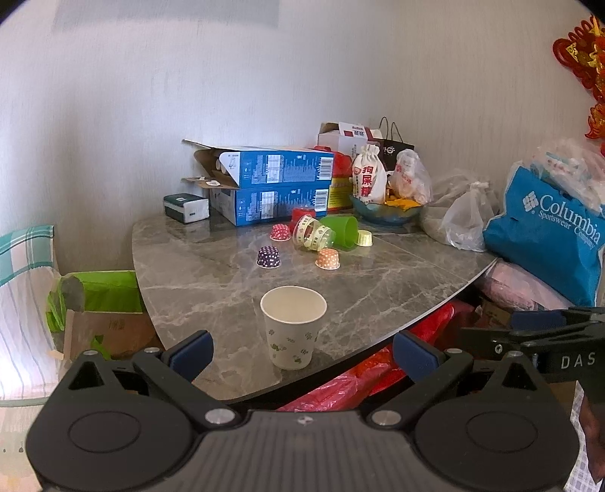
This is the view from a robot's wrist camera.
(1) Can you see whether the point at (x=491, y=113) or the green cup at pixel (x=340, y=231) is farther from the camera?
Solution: the point at (x=491, y=113)
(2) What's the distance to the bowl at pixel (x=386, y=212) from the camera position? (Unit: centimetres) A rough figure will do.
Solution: 78 cm
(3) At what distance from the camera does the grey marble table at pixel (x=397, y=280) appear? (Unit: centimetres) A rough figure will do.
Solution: 53 cm
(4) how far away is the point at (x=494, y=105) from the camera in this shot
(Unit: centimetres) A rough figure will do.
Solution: 76 cm
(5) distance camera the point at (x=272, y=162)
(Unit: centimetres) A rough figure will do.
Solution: 71 cm
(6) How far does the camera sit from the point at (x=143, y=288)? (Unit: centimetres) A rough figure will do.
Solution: 44 cm
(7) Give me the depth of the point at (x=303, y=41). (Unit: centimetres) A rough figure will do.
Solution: 83 cm
